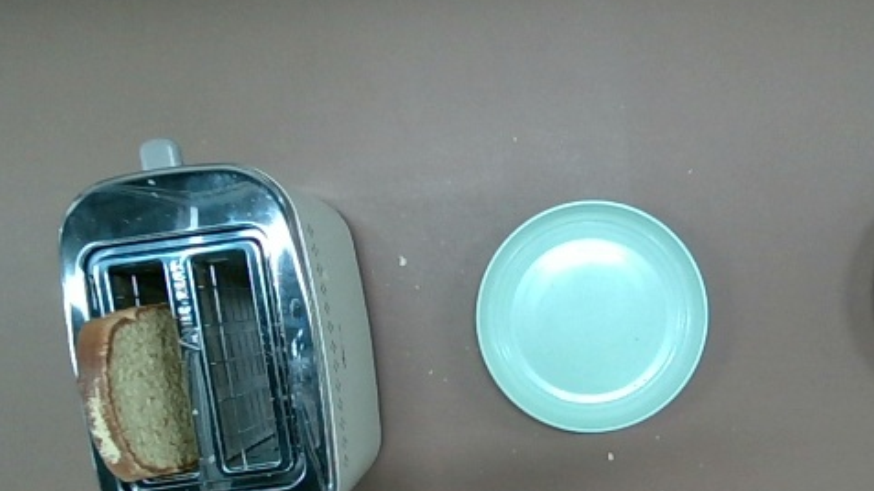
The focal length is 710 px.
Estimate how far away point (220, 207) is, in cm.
43.1
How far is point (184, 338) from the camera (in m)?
0.438
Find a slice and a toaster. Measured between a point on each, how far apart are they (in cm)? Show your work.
Slice: at (134, 392), depth ≈ 41.8 cm
Toaster: at (250, 261), depth ≈ 43.6 cm
Offset across the image ≈ 10.1 cm
Depth offset = 43.6 - 41.8 = 1.8 cm
Total distance = √(offset across the image² + depth offset²) = √(10.1² + 1.8²) = 10.3 cm
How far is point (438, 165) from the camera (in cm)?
61.5
